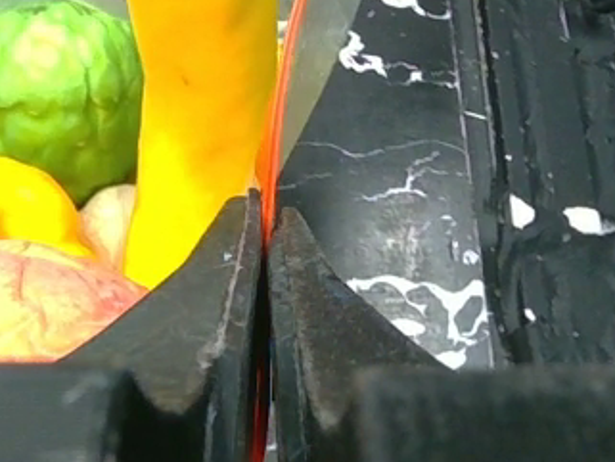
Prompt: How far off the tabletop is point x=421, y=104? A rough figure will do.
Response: 0 cm

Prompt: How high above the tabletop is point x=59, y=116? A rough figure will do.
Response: 10 cm

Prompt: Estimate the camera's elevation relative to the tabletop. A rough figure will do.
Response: 34 cm

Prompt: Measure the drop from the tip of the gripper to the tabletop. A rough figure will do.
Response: 20 cm

